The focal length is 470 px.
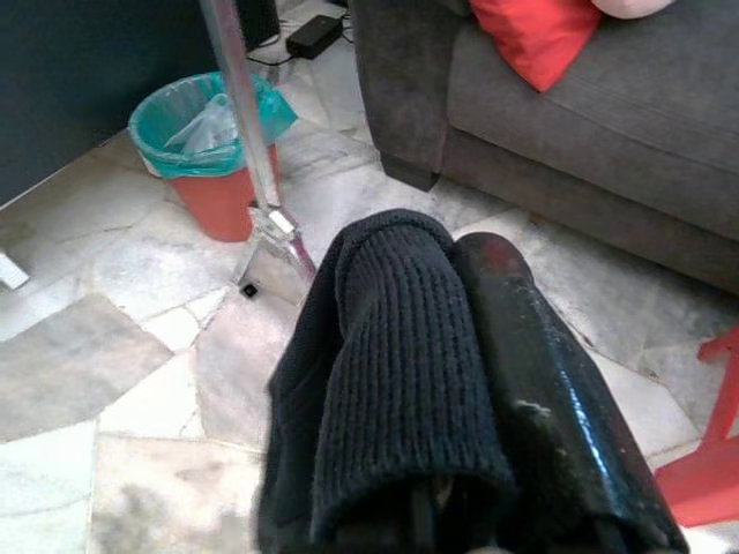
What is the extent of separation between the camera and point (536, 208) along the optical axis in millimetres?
921

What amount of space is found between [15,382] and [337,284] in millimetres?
1004

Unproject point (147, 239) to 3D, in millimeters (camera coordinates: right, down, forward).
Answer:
(-494, -75, 1032)

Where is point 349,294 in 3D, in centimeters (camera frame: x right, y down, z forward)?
(-0.4, 0.4, 7.9)

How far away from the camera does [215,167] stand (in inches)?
31.41

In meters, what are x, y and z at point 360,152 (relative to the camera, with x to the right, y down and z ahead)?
(-0.026, -0.309, 1.204)

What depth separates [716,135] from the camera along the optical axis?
0.626 m

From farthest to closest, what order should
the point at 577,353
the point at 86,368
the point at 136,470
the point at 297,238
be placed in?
1. the point at 86,368
2. the point at 136,470
3. the point at 297,238
4. the point at 577,353

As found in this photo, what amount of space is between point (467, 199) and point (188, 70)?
2.180 feet

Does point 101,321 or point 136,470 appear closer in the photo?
point 136,470

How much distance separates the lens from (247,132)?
1.737 feet

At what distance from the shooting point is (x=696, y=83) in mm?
621

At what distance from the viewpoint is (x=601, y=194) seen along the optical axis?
801 millimetres

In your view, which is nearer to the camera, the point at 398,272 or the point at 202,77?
the point at 398,272

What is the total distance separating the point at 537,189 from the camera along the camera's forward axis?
87.8 centimetres

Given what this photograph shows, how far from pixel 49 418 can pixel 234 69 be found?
2.298 ft

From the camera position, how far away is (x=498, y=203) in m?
1.079

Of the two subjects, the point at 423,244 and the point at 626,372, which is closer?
the point at 423,244

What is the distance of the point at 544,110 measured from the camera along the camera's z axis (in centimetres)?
72.7

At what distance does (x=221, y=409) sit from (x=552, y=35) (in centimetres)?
77.3

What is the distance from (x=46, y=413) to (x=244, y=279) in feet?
1.339

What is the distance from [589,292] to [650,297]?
0.386ft

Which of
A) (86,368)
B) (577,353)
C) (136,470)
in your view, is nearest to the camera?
(577,353)
